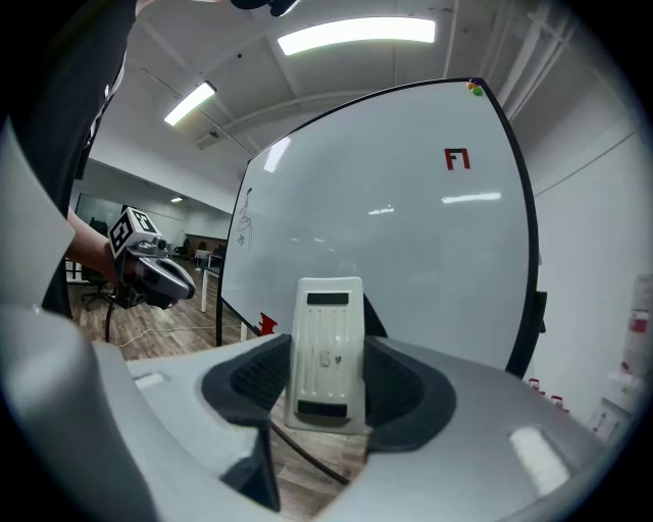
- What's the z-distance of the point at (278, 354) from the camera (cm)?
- 7.8 cm
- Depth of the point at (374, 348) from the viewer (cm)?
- 7.7 cm
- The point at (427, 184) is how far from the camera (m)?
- 0.262 m
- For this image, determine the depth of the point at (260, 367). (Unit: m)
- 0.062 m
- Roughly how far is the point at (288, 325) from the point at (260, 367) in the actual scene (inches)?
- 15.7 in
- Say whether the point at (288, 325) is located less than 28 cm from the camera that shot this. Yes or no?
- No
